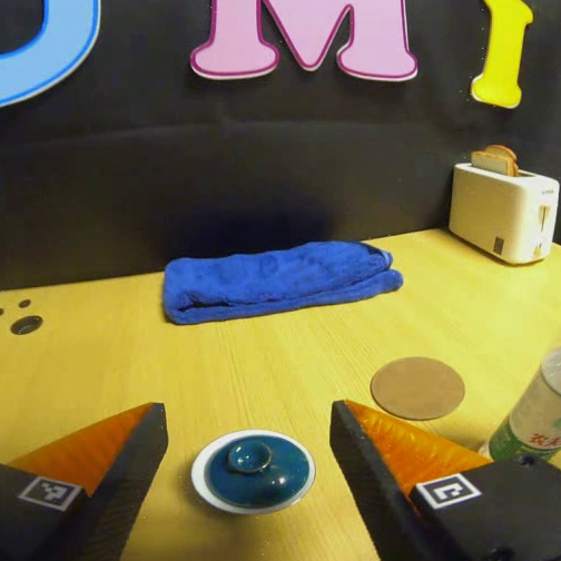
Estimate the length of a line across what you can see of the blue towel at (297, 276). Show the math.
Physical size ≈ 32.9 cm
Endpoints: (163, 294), (390, 265)
Apparent size = √((390 - 163)² + (294 - 265)²) = 229 px
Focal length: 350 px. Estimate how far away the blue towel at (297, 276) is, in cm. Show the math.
Depth = focal length × physical size / apparent size = 350 × 32.9 / 229 = 50.3 cm
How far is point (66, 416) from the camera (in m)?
0.29
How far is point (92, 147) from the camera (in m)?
0.44
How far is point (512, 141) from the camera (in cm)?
54.2
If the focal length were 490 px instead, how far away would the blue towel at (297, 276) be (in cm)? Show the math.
Depth = focal length × physical size / apparent size = 490 × 32.9 / 229 = 70.4 cm
